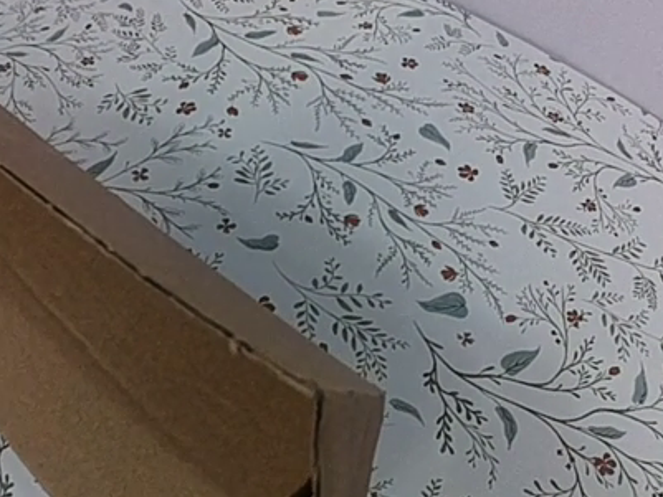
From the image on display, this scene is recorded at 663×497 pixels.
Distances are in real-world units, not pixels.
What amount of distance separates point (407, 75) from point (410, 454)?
0.342m

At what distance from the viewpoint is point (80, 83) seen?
46.1cm

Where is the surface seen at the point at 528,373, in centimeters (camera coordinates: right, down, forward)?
(12.8, 8.0, 34.4)

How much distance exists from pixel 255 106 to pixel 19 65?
0.248 meters

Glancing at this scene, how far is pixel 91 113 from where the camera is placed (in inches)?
17.33

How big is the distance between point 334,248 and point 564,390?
0.182m

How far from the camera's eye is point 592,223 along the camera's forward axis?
0.424m

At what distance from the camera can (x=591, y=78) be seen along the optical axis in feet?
1.784

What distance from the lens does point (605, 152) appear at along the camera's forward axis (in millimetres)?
476

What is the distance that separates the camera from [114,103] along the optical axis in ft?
1.473

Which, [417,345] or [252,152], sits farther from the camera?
[252,152]

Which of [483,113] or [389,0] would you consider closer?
[483,113]

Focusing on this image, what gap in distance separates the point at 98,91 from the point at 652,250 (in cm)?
49.2

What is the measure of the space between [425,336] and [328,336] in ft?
0.205

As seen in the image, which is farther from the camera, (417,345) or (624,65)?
(624,65)

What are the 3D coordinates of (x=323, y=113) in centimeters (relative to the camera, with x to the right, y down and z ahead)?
(-0.7, -11.3, 46.1)

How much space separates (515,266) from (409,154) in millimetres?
124

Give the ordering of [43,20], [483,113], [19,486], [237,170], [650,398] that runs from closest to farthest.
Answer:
[19,486] → [650,398] → [237,170] → [483,113] → [43,20]

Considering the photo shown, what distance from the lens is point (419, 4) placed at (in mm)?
583

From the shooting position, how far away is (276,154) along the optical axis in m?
0.429

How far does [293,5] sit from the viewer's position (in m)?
0.556

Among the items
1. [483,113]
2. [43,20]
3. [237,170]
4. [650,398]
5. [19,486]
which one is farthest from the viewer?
[43,20]

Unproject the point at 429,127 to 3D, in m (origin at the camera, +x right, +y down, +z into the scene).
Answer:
(0.082, -0.102, 0.464)
